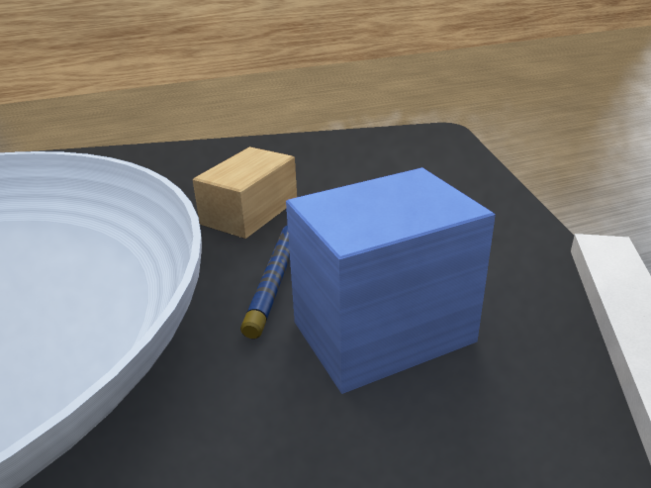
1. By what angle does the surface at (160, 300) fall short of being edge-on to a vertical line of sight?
approximately 58°
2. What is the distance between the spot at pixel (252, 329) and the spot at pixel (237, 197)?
approximately 7.9 centimeters
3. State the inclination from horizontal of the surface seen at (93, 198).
approximately 43°
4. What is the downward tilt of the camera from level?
approximately 32°
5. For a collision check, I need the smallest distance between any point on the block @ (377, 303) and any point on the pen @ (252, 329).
approximately 1.0 centimeters
